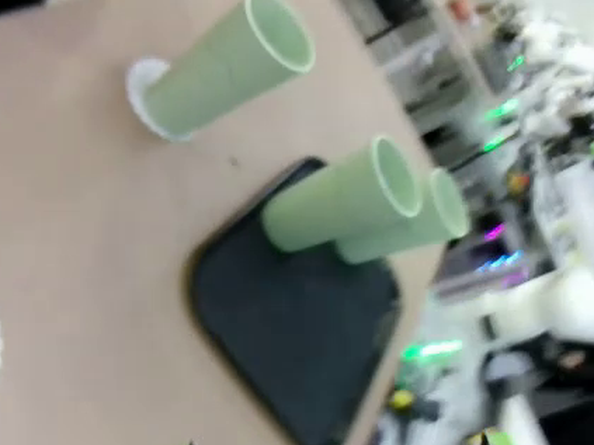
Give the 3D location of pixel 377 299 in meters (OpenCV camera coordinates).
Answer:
(0.111, 0.106, 0.699)

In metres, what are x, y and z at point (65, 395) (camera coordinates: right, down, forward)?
(-0.171, 0.123, 0.334)

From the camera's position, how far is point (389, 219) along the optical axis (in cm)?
50.1

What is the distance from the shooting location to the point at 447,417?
1.04 metres

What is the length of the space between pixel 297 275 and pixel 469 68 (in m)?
1.74

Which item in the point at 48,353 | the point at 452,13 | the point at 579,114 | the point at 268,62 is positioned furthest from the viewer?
the point at 452,13

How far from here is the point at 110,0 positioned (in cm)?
50.6

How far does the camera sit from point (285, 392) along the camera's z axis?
50.3 centimetres

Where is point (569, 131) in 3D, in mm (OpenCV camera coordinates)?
(512, -183, 868)

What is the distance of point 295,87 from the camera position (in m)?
0.74

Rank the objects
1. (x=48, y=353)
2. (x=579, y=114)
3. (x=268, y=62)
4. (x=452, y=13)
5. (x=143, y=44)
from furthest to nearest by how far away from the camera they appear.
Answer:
(x=452, y=13) > (x=579, y=114) > (x=143, y=44) > (x=268, y=62) > (x=48, y=353)

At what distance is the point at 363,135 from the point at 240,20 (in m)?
0.48

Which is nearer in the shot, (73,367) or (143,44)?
(73,367)

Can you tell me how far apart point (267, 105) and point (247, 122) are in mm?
58

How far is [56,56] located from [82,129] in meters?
0.08

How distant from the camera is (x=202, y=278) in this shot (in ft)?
1.56

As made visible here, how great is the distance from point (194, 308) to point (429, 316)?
0.71 metres

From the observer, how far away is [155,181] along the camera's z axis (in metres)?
0.47

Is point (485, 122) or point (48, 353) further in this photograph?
point (485, 122)

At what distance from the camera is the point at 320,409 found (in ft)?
1.75

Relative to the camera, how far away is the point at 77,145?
0.42 metres

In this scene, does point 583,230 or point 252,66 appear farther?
point 583,230

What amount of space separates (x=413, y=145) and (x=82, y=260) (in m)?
0.78
